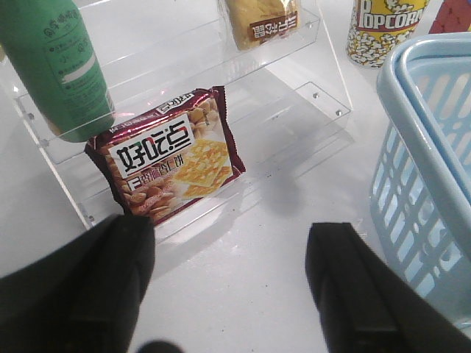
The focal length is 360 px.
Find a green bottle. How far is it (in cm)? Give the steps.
Pixel: (45, 40)
Opposite edges: (21, 78), (93, 51)
Size in pixels = sqrt((93 - 21)^2 + (78 - 51)^2) = 77 px
True size ≈ 6.2 cm
Distance = focal length * true size / size in pixels = 360 * 6.2 / 77 = 29.0 cm
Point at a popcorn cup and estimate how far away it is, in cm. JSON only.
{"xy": [383, 23], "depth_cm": 51.8}
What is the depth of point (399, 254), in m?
0.35
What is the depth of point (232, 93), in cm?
55.9
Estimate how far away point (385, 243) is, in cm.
37.9
